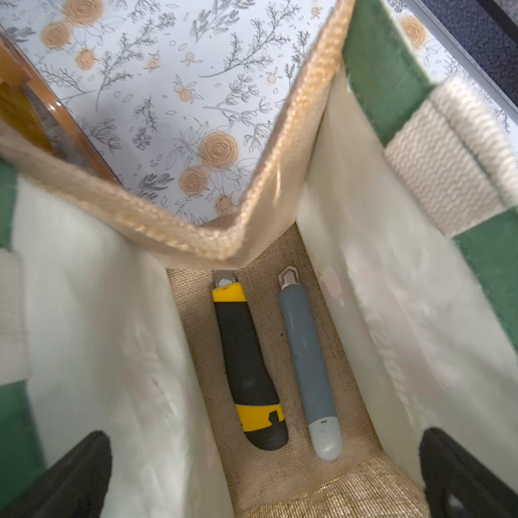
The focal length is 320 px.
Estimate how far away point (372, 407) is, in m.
0.291
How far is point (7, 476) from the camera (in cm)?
8.4
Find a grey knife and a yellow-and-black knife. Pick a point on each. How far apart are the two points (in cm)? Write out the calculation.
Grey knife: pixel (308, 368), depth ≈ 30.4 cm
Yellow-and-black knife: pixel (249, 368), depth ≈ 29.5 cm
Difference in the image plane ≈ 5.5 cm
Depth difference = 30.4 − 29.5 = 0.9 cm
Total distance = √(difference in the image plane² + depth difference²) = √(5.5² + 0.9²) = 5.6 cm
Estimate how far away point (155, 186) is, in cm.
32.0
